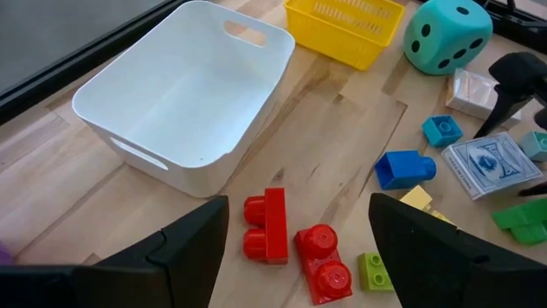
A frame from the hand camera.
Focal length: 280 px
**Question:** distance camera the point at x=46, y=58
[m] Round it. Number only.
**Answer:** 1.63

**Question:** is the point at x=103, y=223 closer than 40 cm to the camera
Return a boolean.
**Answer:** True

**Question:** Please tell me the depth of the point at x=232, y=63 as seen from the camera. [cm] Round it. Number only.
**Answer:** 37

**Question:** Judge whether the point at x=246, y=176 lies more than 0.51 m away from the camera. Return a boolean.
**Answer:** False

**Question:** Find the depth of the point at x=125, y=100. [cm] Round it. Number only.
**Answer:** 29

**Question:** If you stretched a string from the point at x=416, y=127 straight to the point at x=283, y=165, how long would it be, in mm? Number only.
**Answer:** 189

